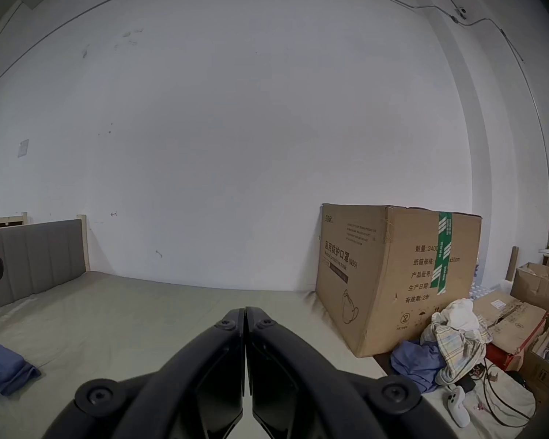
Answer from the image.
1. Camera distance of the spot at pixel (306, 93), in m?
1.083 metres.
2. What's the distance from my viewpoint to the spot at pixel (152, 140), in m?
1.023 metres.
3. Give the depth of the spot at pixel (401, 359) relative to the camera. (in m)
0.480 metres.
